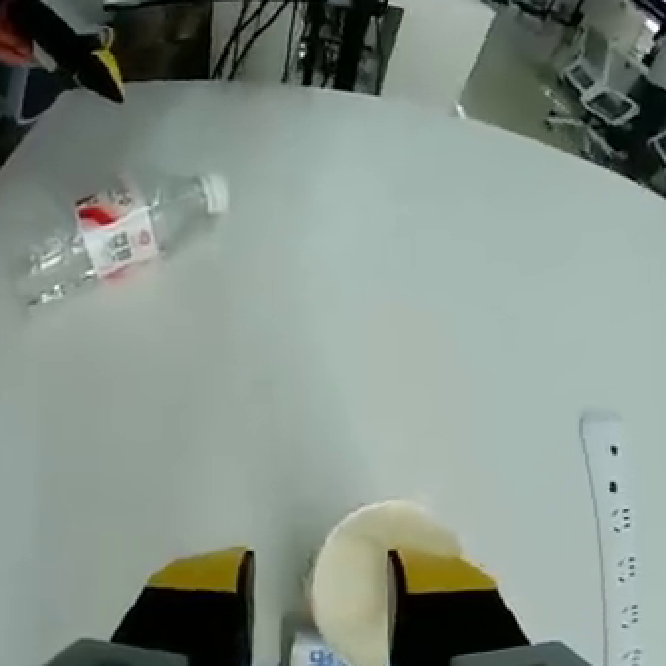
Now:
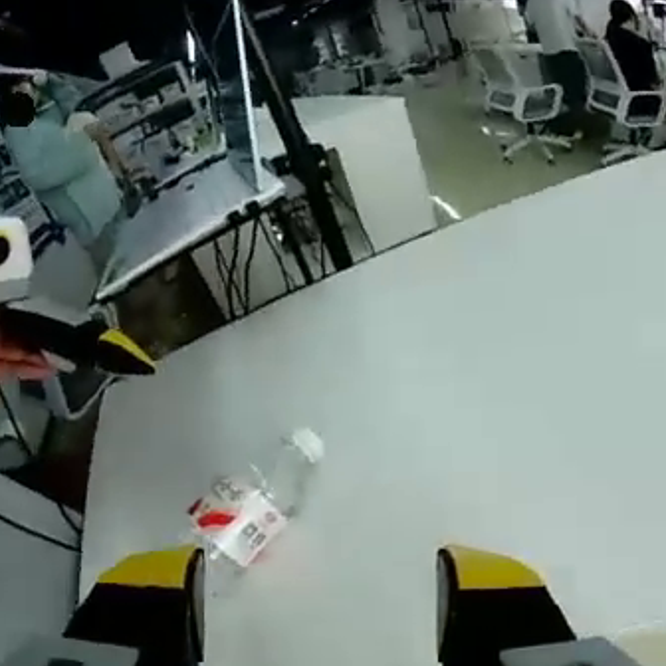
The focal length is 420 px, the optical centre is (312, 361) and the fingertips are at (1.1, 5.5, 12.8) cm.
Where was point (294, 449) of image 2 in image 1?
[200, 192]
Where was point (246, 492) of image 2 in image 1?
[136, 204]
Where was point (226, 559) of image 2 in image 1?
[88, 262]
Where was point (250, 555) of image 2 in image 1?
[109, 268]
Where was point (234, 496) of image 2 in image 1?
[124, 202]
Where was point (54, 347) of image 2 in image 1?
[47, 44]
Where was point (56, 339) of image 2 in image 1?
[53, 38]
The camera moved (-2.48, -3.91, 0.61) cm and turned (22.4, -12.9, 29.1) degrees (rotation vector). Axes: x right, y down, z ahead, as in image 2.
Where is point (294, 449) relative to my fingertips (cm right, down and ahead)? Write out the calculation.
In image 1: (200, 192)
Lens distortion: too large to triangulate
Estimated depth ≈ 31.9 cm
Right of the camera = (x - centre x) · depth / focal length = (294 - 312) · 31.9 / 420 = -1.4 cm
Down from the camera = (y - centre y) · depth / focal length = (449 - 361) · 31.9 / 420 = 6.7 cm
Offset = (right, down, depth) - fingertips = (-1.4, 6.7, 31.9) - (1.1, 5.5, 12.8) = (-2.5, 1.2, 19.1) cm
Between the fingers? no
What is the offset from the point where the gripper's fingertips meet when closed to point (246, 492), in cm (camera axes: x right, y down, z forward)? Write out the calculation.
In image 1: (136, 204)
Lens distortion: too large to triangulate
Estimated depth ≈ 28.3 cm
Right of the camera ≈ -4.6 cm
Down from the camera ≈ 9.2 cm
Offset = (right, down, depth) - fingertips = (-4.6, 9.2, 28.3) - (1.1, 5.5, 12.8) = (-5.7, 3.7, 15.5) cm
Between the fingers? no
